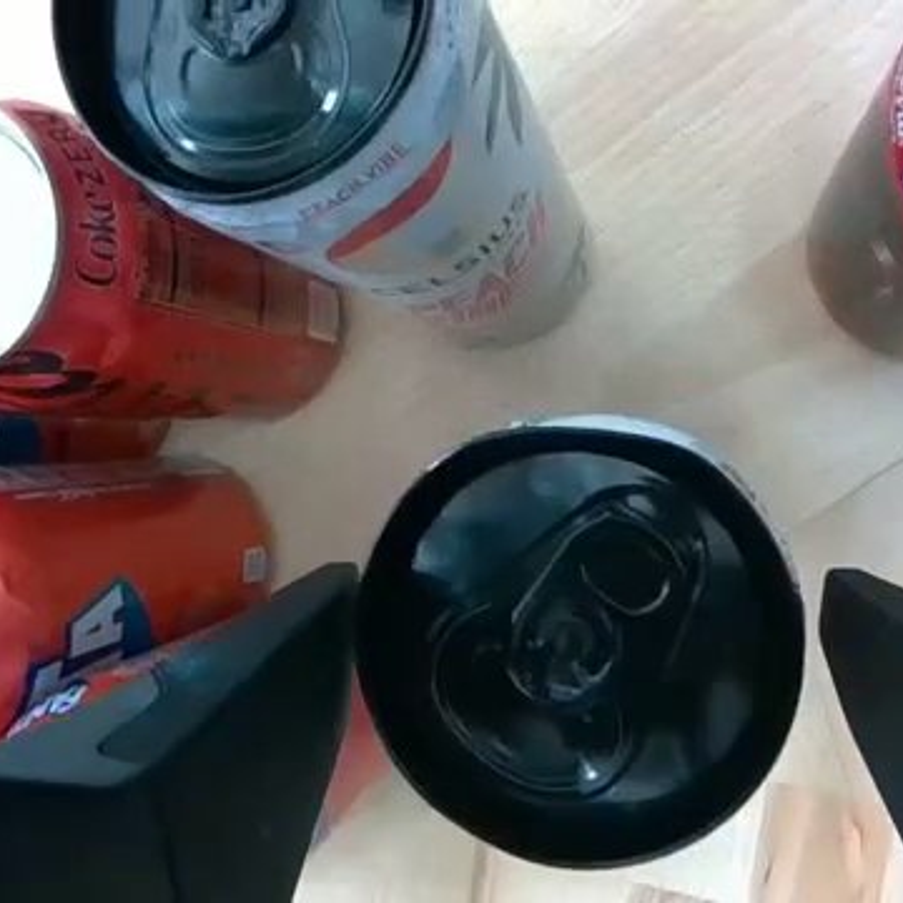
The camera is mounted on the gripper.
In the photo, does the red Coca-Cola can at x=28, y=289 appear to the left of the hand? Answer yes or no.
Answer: yes
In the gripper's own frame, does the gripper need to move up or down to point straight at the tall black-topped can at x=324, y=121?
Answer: Shift up.
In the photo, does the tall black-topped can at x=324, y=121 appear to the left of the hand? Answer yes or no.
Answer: yes
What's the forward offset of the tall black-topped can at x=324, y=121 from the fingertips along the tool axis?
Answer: The tall black-topped can at x=324, y=121: 1.7 centimeters.
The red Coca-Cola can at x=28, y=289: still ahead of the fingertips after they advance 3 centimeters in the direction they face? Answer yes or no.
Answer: yes
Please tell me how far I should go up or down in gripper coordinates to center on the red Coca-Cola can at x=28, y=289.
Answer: The gripper should go 3.4 centimeters up.
